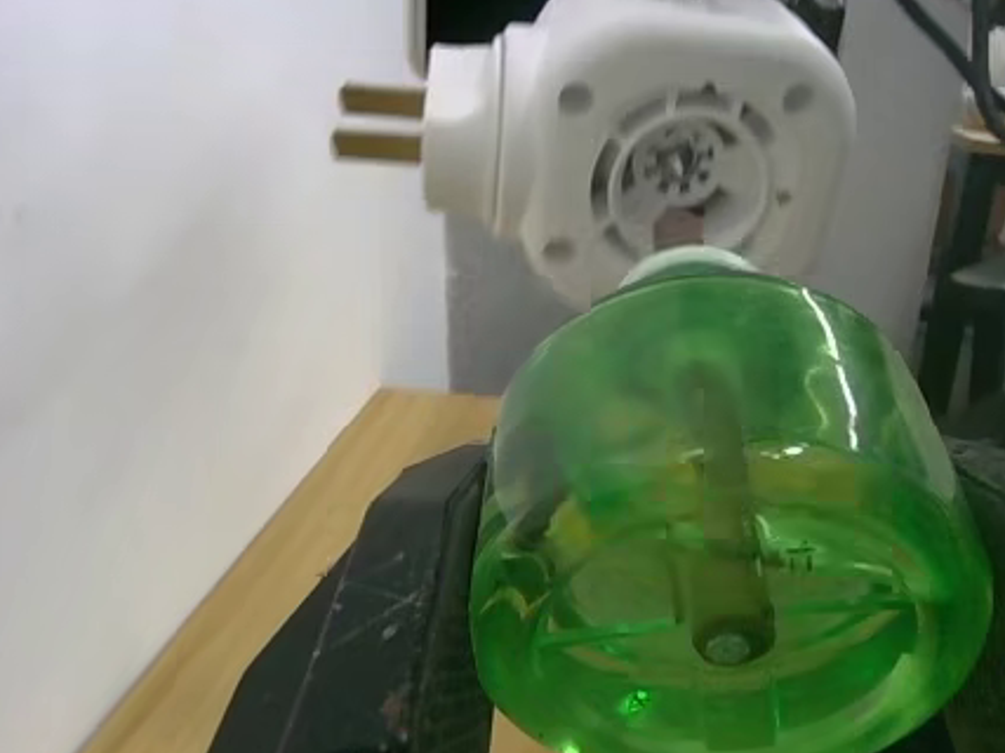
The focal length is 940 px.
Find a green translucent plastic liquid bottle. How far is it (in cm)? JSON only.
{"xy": [730, 587], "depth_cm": 7.3}
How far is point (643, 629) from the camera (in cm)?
7.5
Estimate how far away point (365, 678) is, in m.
0.062
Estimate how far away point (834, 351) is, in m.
0.081
